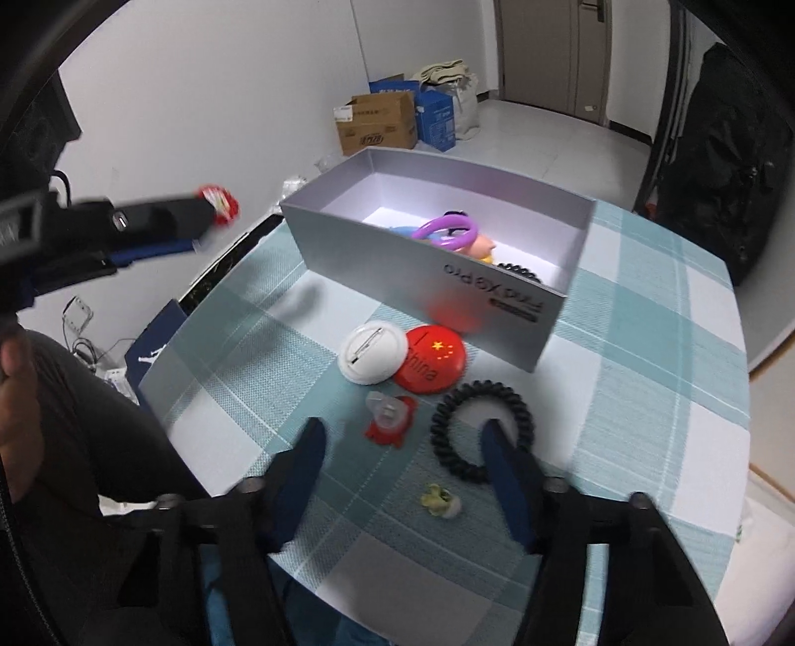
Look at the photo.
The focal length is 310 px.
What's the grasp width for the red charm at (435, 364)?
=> 3 cm
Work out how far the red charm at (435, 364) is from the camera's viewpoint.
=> 16 cm
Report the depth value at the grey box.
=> 18 cm
